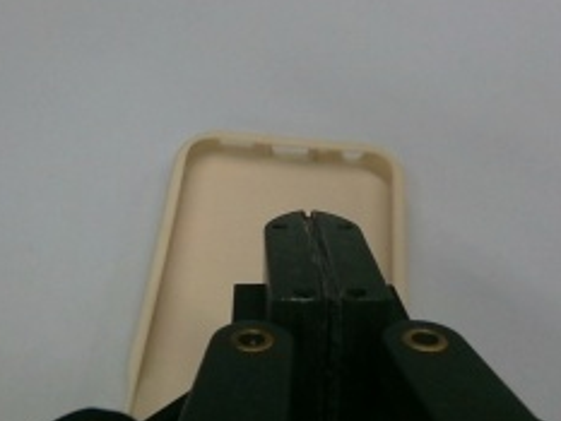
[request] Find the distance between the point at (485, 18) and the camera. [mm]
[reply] The camera is 260 mm from the point at (485, 18).
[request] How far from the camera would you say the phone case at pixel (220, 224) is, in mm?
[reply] Roughly 190 mm from the viewpoint.
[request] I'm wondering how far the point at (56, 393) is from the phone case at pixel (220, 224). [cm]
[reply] Estimated: 7.7 cm.
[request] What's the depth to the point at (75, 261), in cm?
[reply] Looks like 17.9 cm.
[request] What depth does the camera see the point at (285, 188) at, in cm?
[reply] About 20.0 cm.
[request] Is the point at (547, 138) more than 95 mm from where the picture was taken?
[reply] yes
